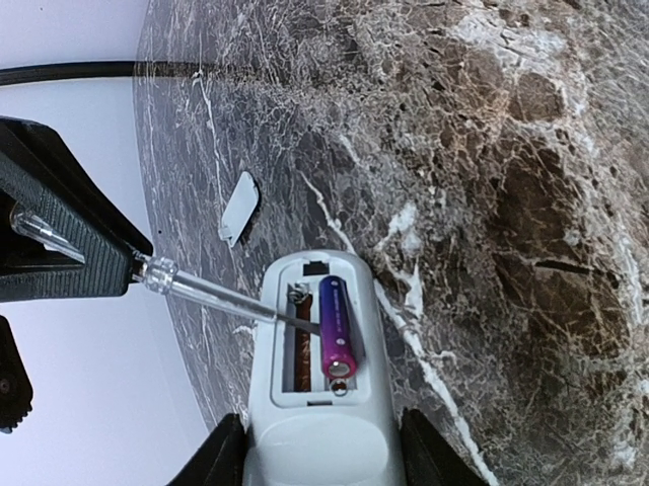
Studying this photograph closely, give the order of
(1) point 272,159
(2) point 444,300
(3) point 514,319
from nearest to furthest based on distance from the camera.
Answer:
(3) point 514,319
(2) point 444,300
(1) point 272,159

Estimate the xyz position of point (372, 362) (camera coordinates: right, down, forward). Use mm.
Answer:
(17, 35, 97)

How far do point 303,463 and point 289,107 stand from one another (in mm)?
165

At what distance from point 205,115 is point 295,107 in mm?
145

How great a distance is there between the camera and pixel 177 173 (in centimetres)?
37.2

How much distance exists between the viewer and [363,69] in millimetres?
132

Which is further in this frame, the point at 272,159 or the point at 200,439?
the point at 200,439

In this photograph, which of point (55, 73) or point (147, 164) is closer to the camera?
point (147, 164)

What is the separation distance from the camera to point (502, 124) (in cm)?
9.1

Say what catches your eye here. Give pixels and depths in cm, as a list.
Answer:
- white remote control (319, 446): 7.9 cm

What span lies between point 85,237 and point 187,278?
0.114 feet

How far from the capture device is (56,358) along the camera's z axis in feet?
1.441

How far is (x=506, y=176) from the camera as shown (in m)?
0.093

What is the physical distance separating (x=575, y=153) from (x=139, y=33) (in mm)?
855

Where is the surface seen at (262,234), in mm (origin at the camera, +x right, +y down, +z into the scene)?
(-35, -6, 223)

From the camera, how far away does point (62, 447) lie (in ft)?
1.270

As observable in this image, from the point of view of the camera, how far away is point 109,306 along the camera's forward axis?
52.0 centimetres

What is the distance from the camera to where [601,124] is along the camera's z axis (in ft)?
0.218
